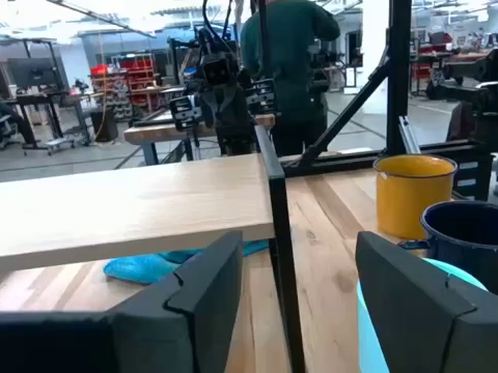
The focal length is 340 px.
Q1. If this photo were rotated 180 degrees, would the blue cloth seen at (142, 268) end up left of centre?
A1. no

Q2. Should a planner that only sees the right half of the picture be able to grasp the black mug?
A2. yes

